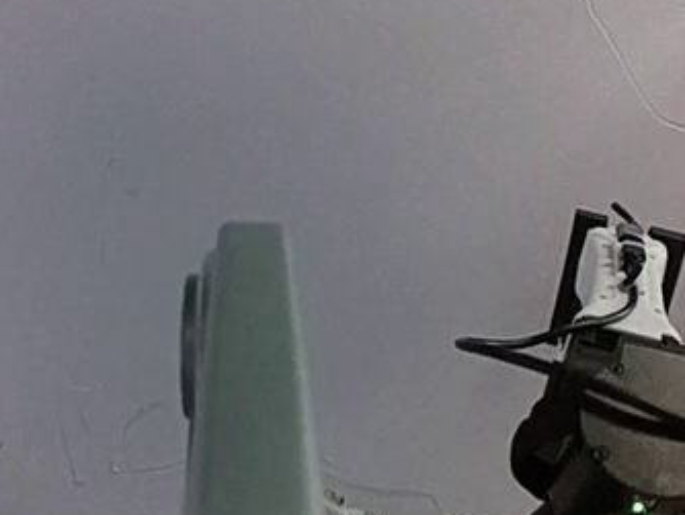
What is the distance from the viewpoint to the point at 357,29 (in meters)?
0.608

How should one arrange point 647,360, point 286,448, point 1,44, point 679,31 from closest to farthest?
point 286,448
point 647,360
point 1,44
point 679,31

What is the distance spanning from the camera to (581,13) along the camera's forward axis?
619mm

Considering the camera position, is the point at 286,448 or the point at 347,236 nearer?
the point at 286,448

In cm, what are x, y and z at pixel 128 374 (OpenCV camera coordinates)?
(-20.2, 11.1, 63.3)

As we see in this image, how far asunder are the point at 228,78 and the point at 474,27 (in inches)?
9.06

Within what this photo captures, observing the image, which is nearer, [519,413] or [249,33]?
[249,33]

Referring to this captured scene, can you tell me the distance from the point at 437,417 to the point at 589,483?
0.428 meters

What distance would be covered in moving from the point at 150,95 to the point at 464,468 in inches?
18.32

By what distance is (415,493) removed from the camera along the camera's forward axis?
0.665m

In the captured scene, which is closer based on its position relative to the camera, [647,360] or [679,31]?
[647,360]

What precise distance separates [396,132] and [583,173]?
0.603 ft

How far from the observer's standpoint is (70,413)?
2.076 ft

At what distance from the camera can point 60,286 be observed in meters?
0.620

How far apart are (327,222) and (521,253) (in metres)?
0.185

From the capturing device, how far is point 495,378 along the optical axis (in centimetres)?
65.7

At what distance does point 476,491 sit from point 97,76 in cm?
54.3

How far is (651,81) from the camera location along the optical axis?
0.632 metres

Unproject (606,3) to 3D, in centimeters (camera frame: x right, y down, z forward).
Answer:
(26.1, -24.3, 62.0)

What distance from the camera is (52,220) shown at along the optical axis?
2.010 ft

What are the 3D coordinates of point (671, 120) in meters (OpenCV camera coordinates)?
(0.330, -0.135, 0.638)

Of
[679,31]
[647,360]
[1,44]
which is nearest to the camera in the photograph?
[647,360]

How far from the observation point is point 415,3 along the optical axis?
1.994 feet
